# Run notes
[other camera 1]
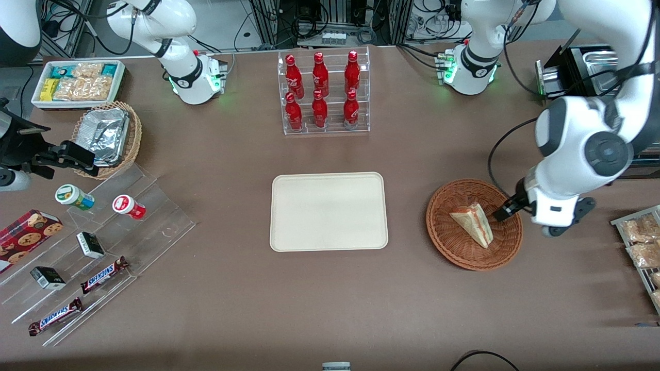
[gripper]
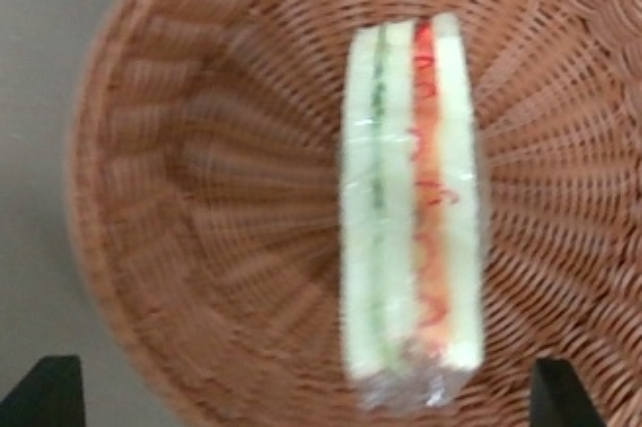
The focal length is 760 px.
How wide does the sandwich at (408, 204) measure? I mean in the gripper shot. 5.4 cm
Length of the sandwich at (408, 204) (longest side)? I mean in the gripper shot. 15.8 cm
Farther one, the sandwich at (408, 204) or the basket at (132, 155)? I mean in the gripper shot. The basket
